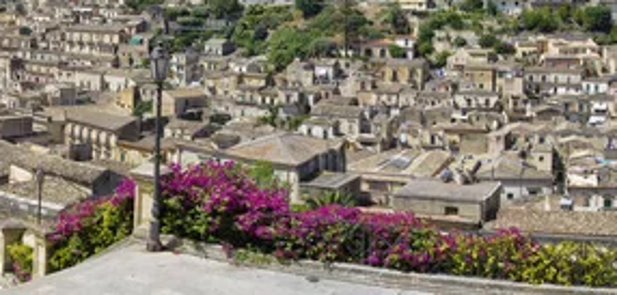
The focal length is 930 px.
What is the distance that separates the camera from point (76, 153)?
38.4m

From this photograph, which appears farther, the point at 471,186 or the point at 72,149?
the point at 72,149

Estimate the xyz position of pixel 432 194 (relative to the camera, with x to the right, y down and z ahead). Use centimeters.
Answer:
(391, 149, 3020)

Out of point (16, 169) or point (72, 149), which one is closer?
point (16, 169)

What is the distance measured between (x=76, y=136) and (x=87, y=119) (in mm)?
1243

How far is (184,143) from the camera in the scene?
45624mm

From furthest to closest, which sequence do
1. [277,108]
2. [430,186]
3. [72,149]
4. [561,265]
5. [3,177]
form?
[277,108] → [72,149] → [430,186] → [3,177] → [561,265]

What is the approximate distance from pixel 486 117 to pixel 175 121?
64.2 feet

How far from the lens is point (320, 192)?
3300 cm

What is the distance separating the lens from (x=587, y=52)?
3044 inches

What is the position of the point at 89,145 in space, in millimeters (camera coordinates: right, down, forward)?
(-10693, -88, 44891)

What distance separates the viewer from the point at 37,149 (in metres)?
33.0

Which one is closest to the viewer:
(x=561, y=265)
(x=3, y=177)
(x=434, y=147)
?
(x=561, y=265)

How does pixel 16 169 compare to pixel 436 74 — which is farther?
pixel 436 74

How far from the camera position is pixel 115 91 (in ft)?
233

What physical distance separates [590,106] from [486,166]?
23174mm

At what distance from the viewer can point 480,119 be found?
59.6 metres

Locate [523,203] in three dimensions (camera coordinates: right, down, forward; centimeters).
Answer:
(857, 222, 3852)

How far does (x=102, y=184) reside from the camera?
79.1 feet

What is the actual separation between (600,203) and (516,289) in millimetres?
32952

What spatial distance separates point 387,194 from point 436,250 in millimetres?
28403

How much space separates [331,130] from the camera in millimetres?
56961

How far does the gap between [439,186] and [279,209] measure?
23.4 meters
